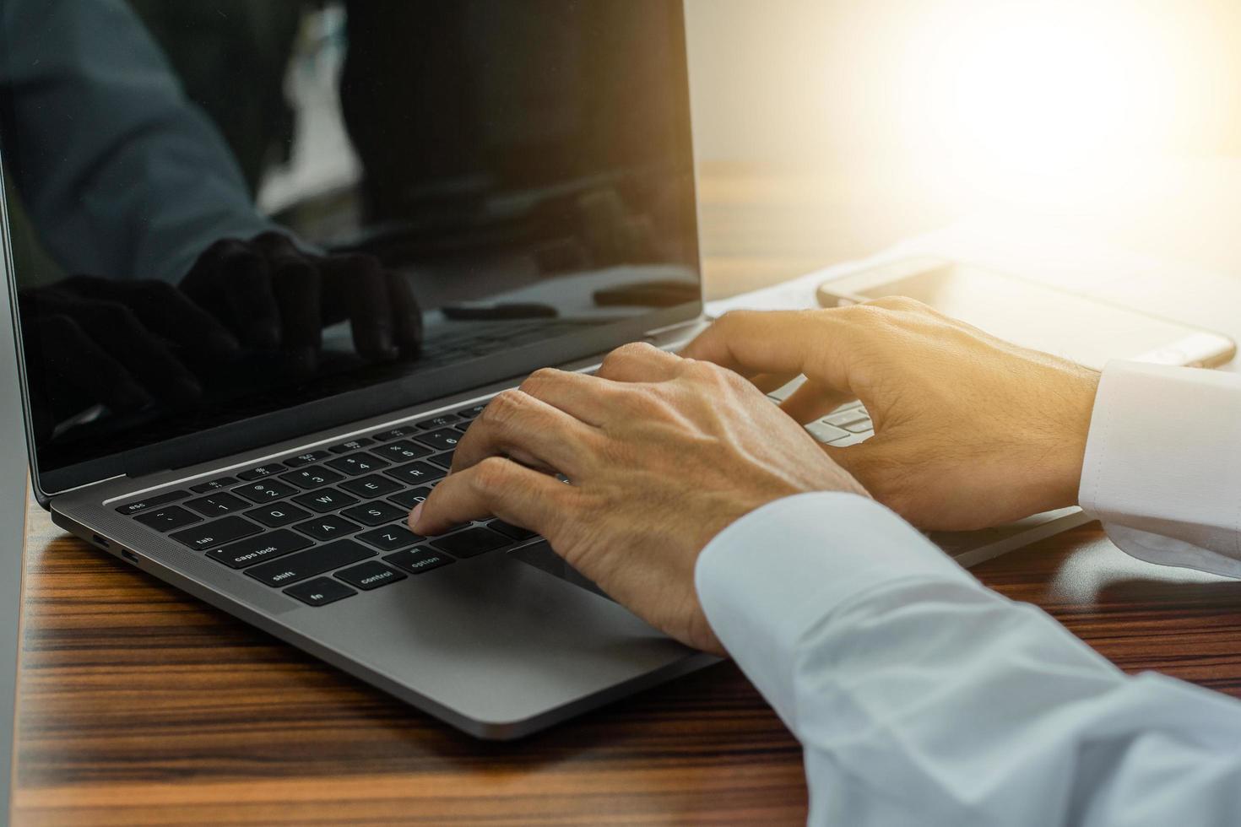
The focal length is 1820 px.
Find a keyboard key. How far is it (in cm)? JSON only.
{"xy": [309, 563], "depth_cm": 68.4}
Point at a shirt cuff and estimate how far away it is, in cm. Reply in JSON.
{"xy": [804, 576], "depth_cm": 59.6}
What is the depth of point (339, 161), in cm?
82.5
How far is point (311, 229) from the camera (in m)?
0.820
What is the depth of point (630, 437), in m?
0.680
